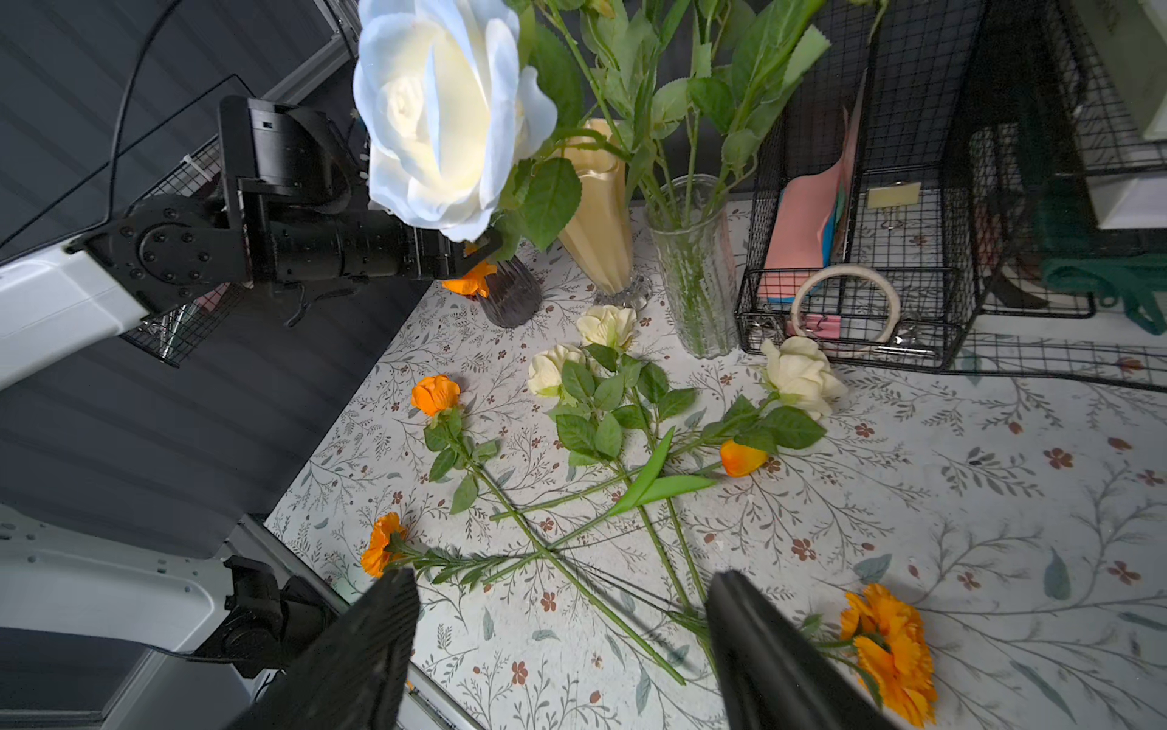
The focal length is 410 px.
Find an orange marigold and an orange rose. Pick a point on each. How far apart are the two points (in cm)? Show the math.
Orange marigold: pixel (885, 625), depth ≈ 29.7 cm
Orange rose: pixel (435, 393), depth ≈ 61.0 cm
Gap across the image ≈ 44.6 cm
Depth gap = 61.0 - 29.7 = 31.3 cm
Straight-line distance = √(gap across the image² + depth gap²) = √(44.6² + 31.3²) = 54.5 cm
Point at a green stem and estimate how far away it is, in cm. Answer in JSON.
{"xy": [476, 469], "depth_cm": 54.9}
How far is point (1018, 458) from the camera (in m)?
0.343
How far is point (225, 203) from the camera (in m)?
0.298
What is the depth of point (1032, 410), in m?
0.357
